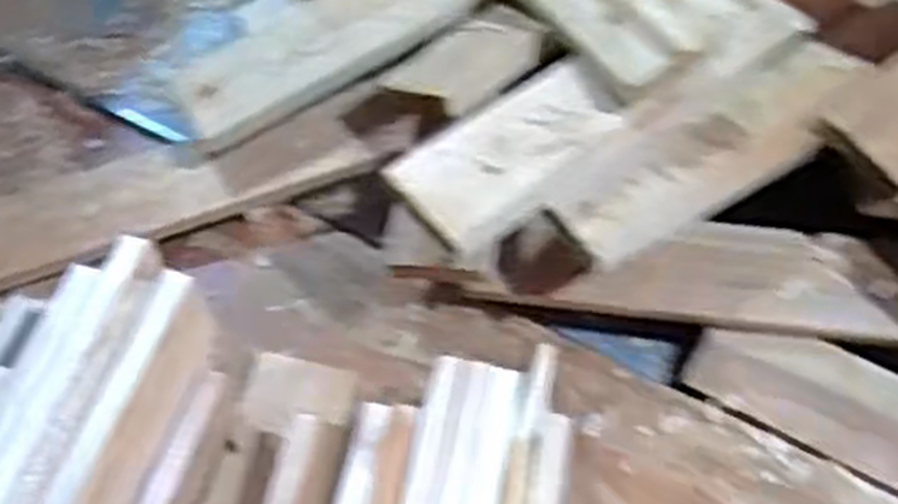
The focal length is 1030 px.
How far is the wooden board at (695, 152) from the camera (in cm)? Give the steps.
Edges: (581, 243), (867, 62)
Physical span: about 19.1 cm
Span in the image = sqrt((867 - 581)^2 + (243 - 62)^2) = 338 px
Distance from the camera = focal length * physical span / span in the image = 1030 * 19.1 / 338 = 58.2 cm
